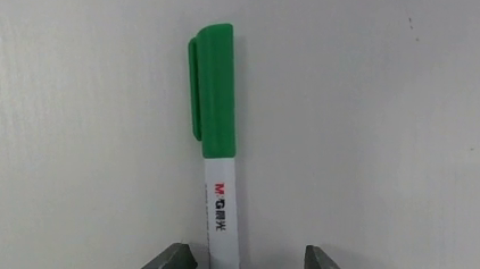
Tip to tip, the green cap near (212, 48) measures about 0.041 m.
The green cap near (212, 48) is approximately 0.014 m in width.
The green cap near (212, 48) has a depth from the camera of 0.139 m.
